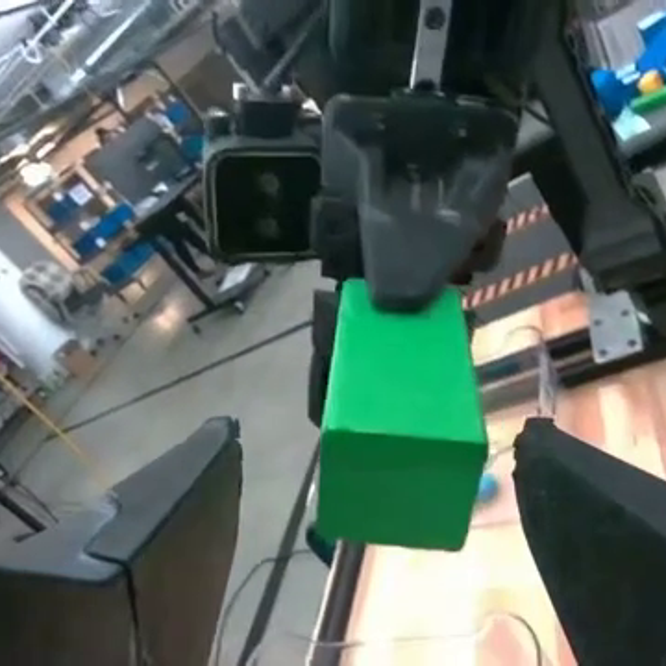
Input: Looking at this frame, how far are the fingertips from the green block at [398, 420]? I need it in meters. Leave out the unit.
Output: 0.006
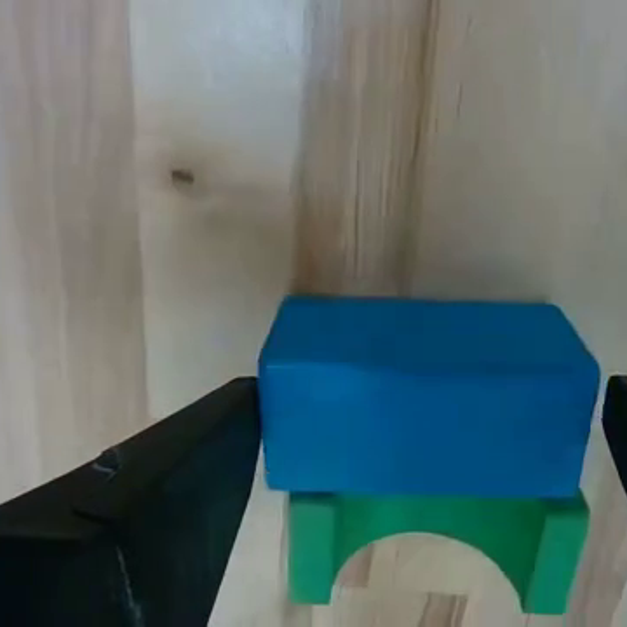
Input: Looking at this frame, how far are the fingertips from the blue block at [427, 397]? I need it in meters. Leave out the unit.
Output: 0.012
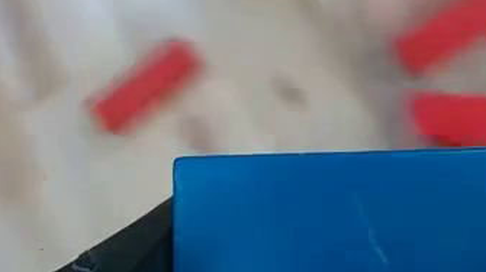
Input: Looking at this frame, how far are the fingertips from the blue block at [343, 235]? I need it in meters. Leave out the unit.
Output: 0.026
